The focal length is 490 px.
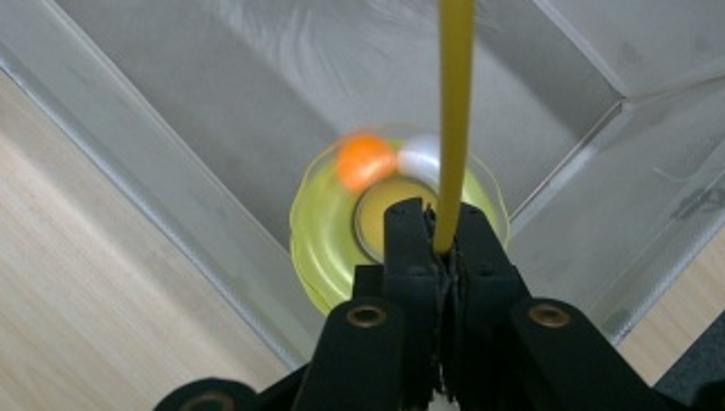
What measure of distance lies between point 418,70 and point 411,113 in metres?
0.033

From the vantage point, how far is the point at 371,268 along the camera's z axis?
4.02 inches

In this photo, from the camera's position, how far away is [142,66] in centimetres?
36.3

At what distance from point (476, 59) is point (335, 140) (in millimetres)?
123

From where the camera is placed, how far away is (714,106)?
0.245 m

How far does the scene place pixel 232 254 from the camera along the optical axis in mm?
223

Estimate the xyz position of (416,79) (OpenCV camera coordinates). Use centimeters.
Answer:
(4.1, -9.4, 36.4)

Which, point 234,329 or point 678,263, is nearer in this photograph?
point 678,263

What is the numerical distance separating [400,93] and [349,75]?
0.041m

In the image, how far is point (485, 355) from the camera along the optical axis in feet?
0.267

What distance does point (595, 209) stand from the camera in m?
0.274

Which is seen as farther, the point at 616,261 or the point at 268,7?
the point at 268,7

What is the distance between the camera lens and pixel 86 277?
36.3cm

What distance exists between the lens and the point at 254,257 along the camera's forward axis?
27.3cm

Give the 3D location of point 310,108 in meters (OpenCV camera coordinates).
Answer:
(-0.038, -0.071, 0.363)

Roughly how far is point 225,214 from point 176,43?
138 mm

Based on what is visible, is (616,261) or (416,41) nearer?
(616,261)
